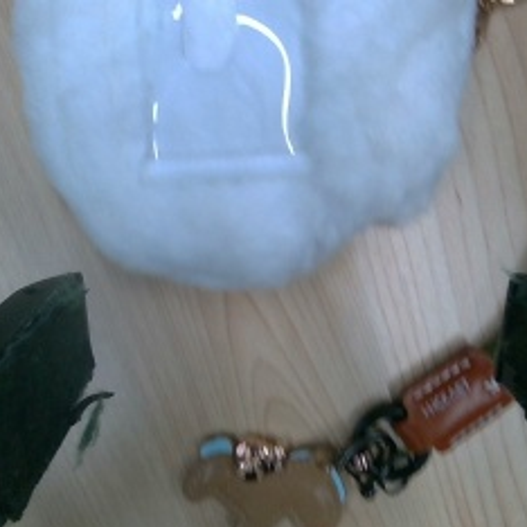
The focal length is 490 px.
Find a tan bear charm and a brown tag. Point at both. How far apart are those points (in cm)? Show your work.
Tan bear charm: at (273, 483), depth ≈ 17.7 cm
Brown tag: at (456, 399), depth ≈ 16.2 cm
Gap across the image ≈ 6.9 cm
Depth gap = 17.7 - 16.2 = 1.5 cm
Total distance = sqrt(gap across the image^2 + depth gap^2) = sqrt(6.9^2 + 1.5^2) = 7.1 cm
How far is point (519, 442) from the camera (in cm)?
17.7
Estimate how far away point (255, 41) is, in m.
0.14
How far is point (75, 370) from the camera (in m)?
0.09
